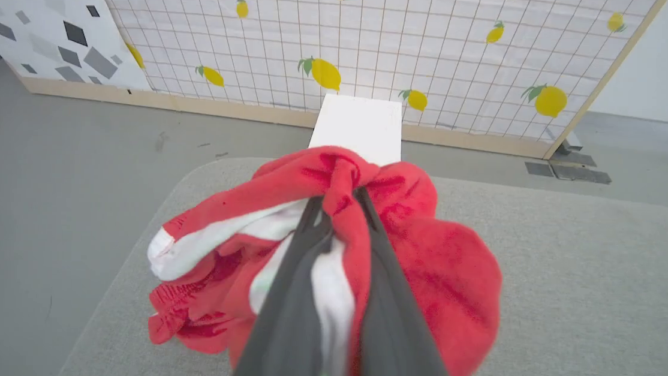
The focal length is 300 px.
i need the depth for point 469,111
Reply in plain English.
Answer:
It's roughly 803 mm from the lens.
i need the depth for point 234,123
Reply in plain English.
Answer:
It's roughly 963 mm from the lens.
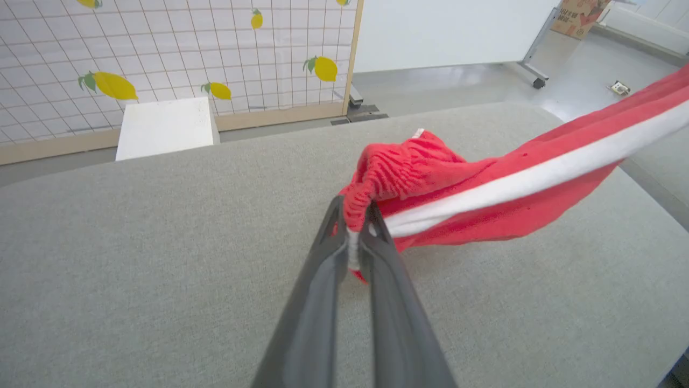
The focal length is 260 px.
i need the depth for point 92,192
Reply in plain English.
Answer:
It's roughly 314 mm from the lens.
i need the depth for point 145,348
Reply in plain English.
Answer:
It's roughly 217 mm from the lens.
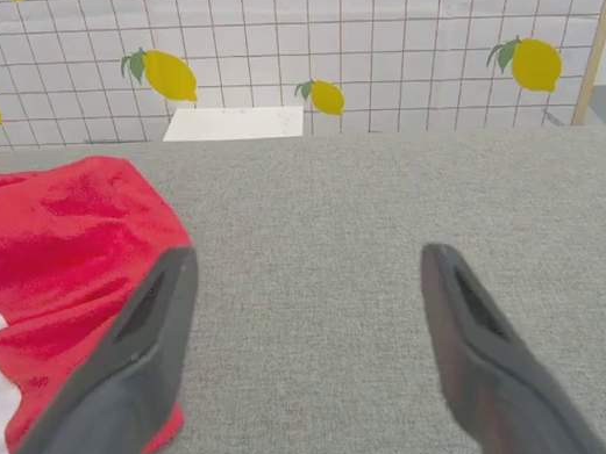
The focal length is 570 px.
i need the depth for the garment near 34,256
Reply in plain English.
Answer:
It's roughly 267 mm from the lens.
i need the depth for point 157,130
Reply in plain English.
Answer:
It's roughly 997 mm from the lens.
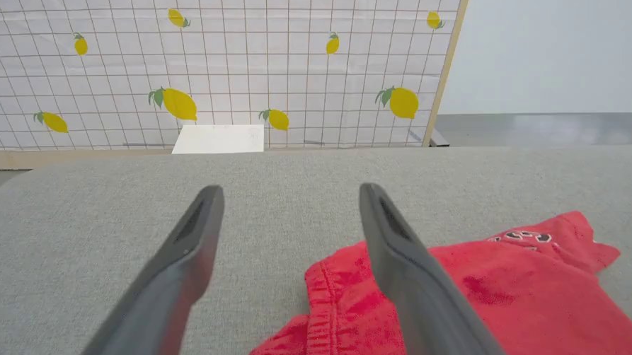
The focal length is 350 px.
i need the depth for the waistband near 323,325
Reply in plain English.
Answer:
It's roughly 191 mm from the lens.
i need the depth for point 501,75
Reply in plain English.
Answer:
It's roughly 1152 mm from the lens.
